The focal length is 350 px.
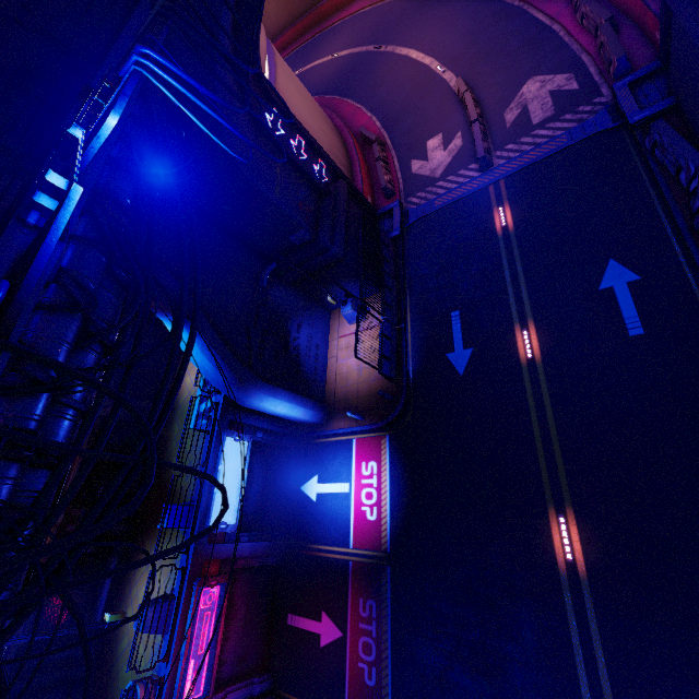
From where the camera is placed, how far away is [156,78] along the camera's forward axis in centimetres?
916

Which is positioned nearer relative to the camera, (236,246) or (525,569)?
(525,569)

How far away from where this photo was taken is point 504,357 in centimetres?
1308

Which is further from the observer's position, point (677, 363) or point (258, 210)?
point (258, 210)

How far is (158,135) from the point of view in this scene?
8.60 metres

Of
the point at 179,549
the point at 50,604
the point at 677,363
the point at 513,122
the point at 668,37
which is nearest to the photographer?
the point at 179,549

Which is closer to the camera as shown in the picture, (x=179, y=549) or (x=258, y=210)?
(x=179, y=549)

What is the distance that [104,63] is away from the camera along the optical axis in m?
6.92

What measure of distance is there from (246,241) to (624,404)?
1522 centimetres

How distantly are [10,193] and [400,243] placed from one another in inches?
585

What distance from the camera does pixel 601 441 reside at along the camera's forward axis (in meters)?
10.4

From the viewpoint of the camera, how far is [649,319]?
35.3ft

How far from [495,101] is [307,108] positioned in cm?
995

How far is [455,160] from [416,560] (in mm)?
18717

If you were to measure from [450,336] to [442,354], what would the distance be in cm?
82

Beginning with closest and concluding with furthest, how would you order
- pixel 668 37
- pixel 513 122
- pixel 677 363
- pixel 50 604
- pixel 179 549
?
pixel 179 549
pixel 677 363
pixel 668 37
pixel 50 604
pixel 513 122

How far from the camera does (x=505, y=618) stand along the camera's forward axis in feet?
33.8

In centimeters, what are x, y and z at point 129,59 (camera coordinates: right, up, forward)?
(-309, 408, 491)

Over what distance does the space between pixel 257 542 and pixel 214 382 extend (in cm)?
698

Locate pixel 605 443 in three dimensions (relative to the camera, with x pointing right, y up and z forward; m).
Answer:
(7.57, -2.79, 10.33)

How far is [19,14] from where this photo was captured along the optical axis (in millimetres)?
8570

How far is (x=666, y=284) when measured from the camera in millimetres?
10812

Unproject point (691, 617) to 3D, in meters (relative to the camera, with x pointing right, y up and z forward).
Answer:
(8.03, -6.29, 8.20)
